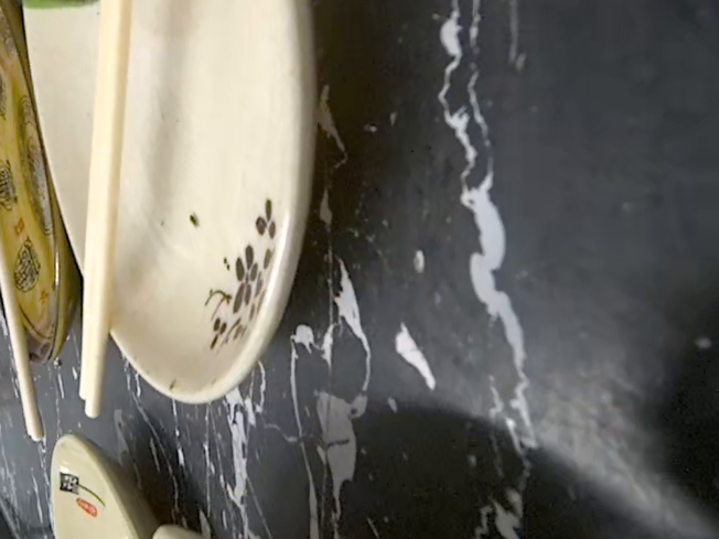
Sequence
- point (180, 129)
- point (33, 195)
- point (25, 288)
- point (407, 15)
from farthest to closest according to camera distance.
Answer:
1. point (25, 288)
2. point (33, 195)
3. point (180, 129)
4. point (407, 15)

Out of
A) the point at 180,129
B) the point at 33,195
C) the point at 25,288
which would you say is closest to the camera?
the point at 180,129

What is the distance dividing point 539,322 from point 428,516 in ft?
0.156

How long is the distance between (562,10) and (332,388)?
0.288 feet

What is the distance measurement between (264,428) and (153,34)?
3.65 inches

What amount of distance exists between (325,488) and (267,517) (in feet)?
0.114

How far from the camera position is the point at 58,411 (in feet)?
1.211

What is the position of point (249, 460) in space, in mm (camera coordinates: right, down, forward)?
(-29, 45, 195)

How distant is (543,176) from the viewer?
0.100 m

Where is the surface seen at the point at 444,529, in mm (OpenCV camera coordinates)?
(14, 41, 135)

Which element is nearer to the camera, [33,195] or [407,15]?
[407,15]

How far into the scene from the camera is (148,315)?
0.195 metres

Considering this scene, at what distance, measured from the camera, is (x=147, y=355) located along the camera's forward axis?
7.52 inches

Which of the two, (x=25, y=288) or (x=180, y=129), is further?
(x=25, y=288)

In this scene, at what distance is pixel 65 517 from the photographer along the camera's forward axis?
317 millimetres

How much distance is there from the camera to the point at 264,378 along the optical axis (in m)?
0.180

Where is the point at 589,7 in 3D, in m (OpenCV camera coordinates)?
(0.027, -0.030, 0.089)

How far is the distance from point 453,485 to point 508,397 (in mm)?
23

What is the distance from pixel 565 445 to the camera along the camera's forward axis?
109mm

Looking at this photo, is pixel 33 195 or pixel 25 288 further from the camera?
pixel 25 288

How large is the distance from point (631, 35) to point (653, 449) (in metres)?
0.048

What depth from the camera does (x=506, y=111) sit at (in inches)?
4.03

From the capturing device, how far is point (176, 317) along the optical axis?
0.187 metres
